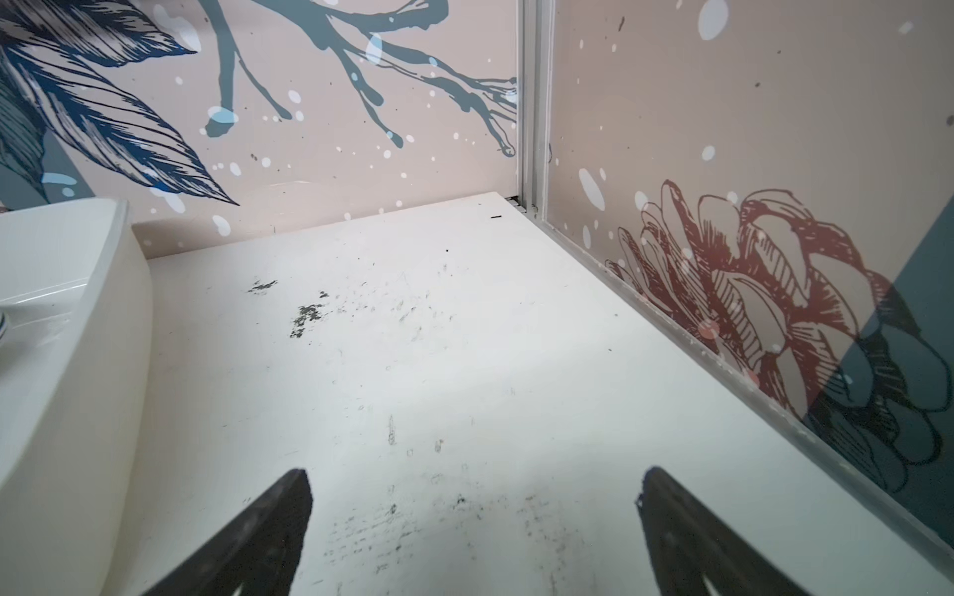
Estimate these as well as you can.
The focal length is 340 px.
- How far would the fingers have to move in a straight line to touch the bin near x=77, y=335? A rough figure will do.
- 21 centimetres
